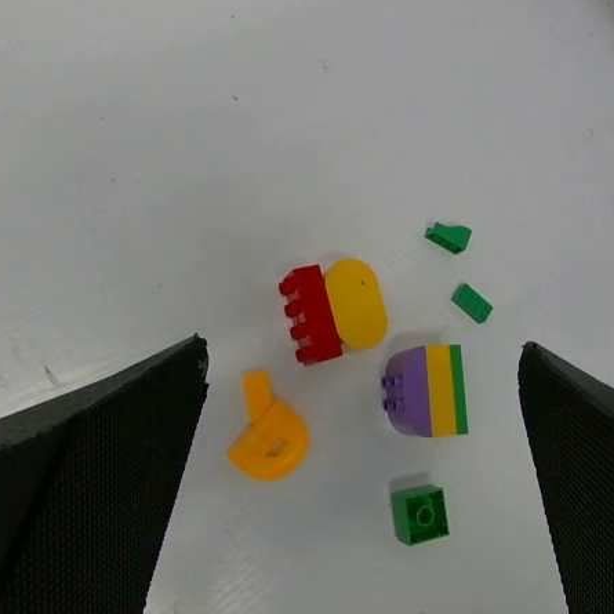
Operator: What direction should the gripper shift laterally to get closer to the green square brick at (420, 515)?
(A) right
(B) left
Robot: (A)
Operator: Please determine whether the purple-yellow-green block at (428, 391) is within 20 cm of the gripper's fingertips in straight-line distance.
(A) Yes
(B) No
Robot: (B)
